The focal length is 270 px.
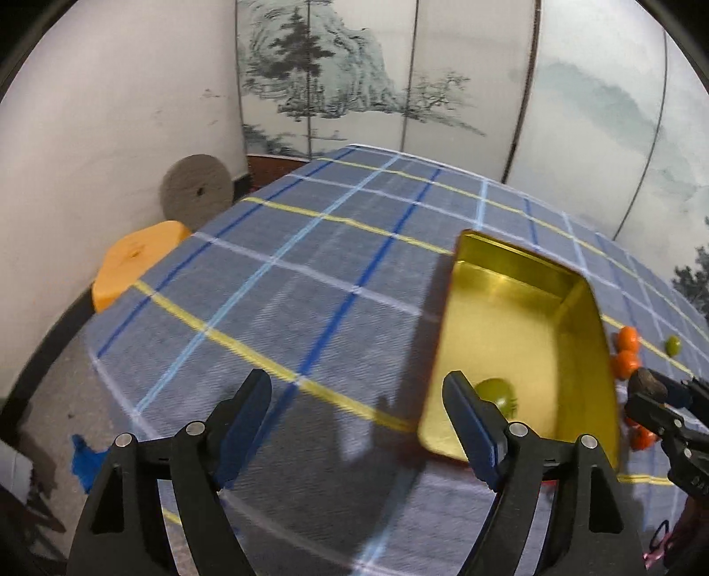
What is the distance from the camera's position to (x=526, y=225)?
400 mm

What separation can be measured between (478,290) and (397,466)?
0.20 m

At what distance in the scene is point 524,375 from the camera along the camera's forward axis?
20.9 cm

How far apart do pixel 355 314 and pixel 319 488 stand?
15.3 centimetres

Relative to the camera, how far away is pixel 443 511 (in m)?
0.14

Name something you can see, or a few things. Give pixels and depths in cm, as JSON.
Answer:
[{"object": "gold-lined red tin", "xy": [554, 310], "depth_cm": 26.5}, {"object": "orange stool", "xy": [138, 262], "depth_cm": 53.6}, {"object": "green tomato", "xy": [496, 392], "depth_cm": 16.5}, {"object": "grey disc", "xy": [197, 195], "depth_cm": 124.8}]

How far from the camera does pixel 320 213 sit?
369 millimetres

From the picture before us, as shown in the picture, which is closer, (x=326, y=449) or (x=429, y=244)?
(x=326, y=449)

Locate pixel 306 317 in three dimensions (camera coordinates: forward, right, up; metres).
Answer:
(0.246, -0.044, -0.016)

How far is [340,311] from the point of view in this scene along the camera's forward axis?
25.2 cm

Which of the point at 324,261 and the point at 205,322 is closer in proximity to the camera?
the point at 205,322

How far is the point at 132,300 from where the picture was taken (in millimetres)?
245

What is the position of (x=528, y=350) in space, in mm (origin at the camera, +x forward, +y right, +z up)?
(228, 172, -50)

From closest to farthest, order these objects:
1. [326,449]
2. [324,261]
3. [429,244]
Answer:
1. [326,449]
2. [324,261]
3. [429,244]

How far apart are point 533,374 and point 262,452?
0.790 ft

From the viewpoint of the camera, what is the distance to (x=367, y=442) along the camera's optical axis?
0.569ft

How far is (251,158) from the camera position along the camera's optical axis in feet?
4.84

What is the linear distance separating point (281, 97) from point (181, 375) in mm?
1453
